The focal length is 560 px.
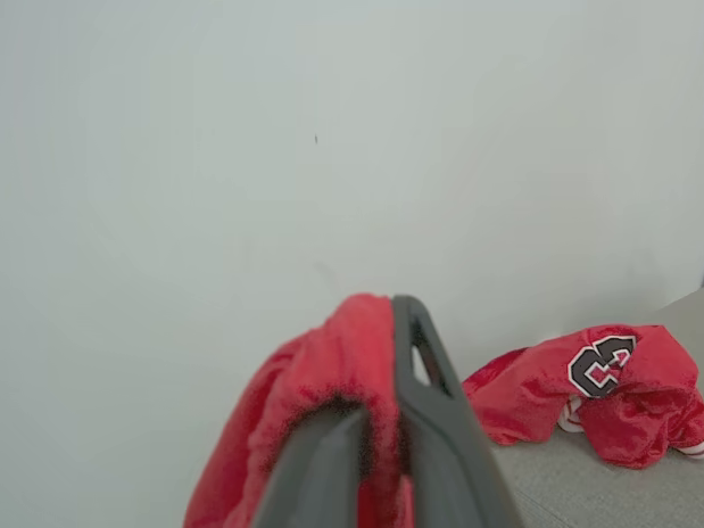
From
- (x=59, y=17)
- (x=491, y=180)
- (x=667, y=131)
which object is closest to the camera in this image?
(x=59, y=17)

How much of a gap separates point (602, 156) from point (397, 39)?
1.834ft

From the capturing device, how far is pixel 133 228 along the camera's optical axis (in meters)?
0.539

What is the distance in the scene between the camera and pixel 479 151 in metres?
0.810

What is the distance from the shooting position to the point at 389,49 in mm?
658

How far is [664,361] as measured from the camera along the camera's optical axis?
19.09 inches

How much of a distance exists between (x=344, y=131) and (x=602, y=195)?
65.2 centimetres

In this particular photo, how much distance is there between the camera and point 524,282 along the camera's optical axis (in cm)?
100.2

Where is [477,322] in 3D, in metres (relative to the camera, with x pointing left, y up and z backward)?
(-0.216, -0.101, -0.945)

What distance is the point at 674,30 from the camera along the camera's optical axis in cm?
104.1

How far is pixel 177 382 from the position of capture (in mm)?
621

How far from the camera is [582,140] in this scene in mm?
970

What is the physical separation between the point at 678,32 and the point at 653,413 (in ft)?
2.939

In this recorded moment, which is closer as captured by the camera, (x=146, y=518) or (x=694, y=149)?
(x=146, y=518)

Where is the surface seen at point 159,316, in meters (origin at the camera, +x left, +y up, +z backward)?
(0.200, -0.056, -0.583)

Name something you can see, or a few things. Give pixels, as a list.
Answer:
- red garment (245, 459)

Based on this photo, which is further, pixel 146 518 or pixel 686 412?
pixel 146 518

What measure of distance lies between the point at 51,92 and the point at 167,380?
313 mm
